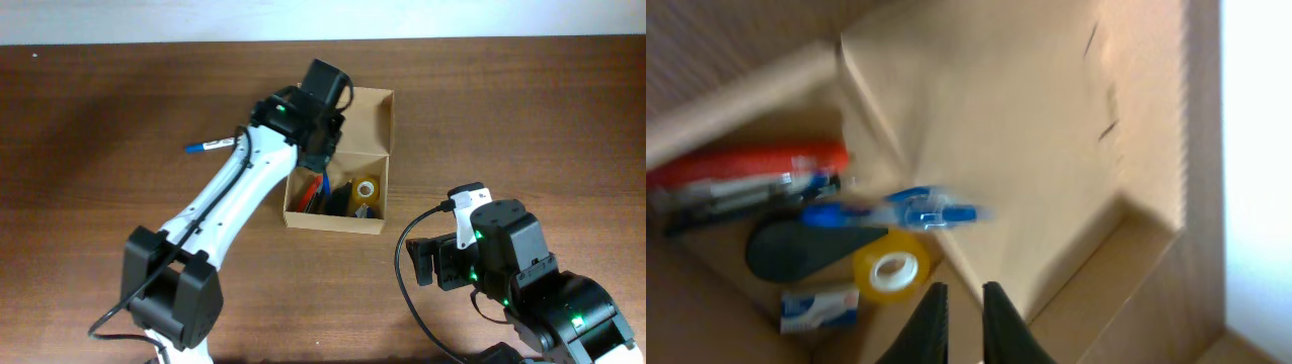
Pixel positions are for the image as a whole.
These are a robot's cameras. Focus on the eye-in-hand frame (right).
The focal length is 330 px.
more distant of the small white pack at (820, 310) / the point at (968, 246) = small white pack at (820, 310)
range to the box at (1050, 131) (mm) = 177
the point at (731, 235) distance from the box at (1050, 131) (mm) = 204
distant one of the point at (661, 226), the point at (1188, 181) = point at (1188, 181)
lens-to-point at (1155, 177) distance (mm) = 210
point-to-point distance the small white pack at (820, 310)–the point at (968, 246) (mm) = 141
